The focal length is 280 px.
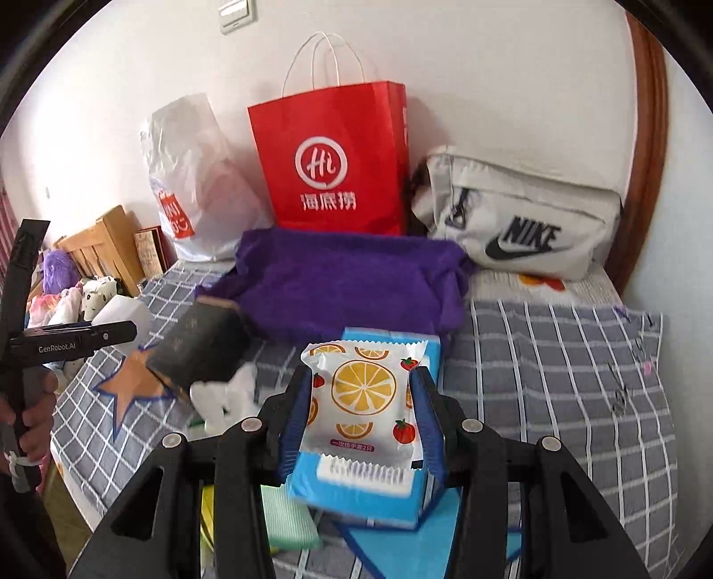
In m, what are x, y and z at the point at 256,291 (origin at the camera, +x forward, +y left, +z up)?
(0.398, 0.161, 0.017)

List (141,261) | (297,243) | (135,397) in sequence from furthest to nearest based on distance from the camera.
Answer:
1. (141,261)
2. (297,243)
3. (135,397)

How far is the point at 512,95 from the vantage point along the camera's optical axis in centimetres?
31.4

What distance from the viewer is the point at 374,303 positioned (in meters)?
0.356

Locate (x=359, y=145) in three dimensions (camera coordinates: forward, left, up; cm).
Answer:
(34.4, 0.4, 22.4)

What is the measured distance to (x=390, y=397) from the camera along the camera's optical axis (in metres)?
0.112

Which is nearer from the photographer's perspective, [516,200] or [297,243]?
[516,200]

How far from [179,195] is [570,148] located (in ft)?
2.292

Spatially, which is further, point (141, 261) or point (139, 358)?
point (141, 261)

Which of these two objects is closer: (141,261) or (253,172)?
(253,172)

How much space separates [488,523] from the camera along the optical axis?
0.128ft

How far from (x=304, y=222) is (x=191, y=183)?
0.700 ft

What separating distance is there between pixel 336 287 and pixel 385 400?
0.289 m

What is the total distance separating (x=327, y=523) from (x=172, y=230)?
0.552 m

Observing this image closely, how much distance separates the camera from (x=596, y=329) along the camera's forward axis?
0.279m

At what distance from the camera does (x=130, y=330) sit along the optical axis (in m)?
0.180

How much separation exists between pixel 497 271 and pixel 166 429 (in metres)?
0.510

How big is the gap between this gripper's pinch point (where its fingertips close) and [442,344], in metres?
0.139

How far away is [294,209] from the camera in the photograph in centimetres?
44.8

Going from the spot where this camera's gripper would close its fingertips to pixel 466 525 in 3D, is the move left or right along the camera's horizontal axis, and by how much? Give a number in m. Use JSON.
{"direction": "right", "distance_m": 0.020}

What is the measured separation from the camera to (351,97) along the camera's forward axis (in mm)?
297

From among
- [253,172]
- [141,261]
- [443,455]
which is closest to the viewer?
[443,455]

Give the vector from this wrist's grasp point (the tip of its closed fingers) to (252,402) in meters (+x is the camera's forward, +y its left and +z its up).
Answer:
(0.066, 0.088, -0.042)

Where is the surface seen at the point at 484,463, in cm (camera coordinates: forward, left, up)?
(5.7, -3.1, -4.1)

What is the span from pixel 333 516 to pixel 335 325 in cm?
21.7

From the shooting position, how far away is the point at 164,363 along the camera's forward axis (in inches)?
9.17

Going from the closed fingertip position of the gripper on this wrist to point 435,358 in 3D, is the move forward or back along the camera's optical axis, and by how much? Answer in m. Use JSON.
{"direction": "forward", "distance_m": 0.093}
